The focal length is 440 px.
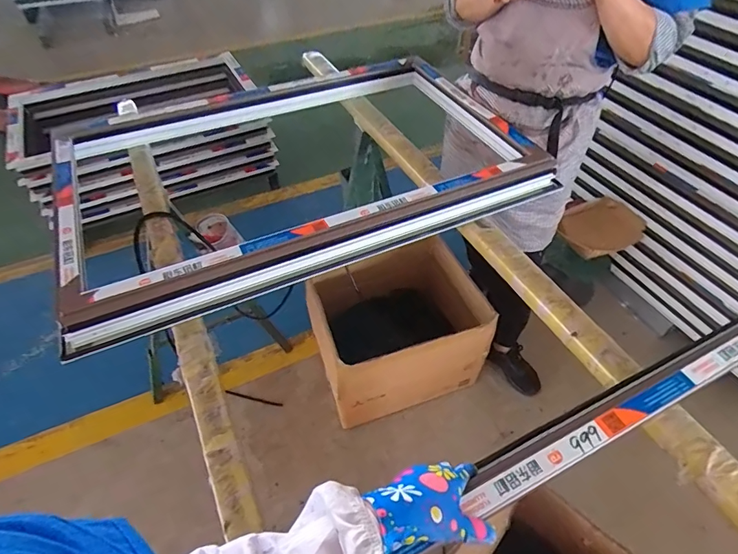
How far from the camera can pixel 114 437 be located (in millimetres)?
1506

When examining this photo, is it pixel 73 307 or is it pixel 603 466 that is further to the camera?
pixel 603 466

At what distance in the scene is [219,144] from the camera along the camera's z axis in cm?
200.7

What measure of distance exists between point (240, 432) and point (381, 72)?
1.243 metres

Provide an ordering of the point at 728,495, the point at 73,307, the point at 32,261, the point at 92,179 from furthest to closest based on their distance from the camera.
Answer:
the point at 32,261
the point at 92,179
the point at 73,307
the point at 728,495

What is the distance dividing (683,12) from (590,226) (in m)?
0.833

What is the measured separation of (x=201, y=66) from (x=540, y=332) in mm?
2147

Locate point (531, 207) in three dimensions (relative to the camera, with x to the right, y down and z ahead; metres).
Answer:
(0.425, -0.181, 1.138)

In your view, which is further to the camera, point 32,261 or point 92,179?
point 32,261

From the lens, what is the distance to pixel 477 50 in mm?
1078

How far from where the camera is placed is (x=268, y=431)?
150.8 cm

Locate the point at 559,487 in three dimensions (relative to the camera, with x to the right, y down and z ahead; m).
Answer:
(0.640, 0.704, 1.464)

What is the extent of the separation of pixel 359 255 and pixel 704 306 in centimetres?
139.7

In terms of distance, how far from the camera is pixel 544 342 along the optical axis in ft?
4.996

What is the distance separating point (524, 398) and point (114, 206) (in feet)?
6.310

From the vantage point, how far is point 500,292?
1518 millimetres

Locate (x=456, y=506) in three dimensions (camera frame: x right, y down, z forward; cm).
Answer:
(8.9, 23.3, 44.4)

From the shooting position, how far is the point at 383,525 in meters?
0.401

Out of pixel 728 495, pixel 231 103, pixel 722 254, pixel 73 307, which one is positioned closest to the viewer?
pixel 728 495

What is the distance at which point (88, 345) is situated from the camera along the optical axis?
0.679m

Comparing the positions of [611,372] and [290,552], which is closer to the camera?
[290,552]

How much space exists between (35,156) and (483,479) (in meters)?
2.058

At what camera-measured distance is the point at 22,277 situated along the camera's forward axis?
6.773 feet
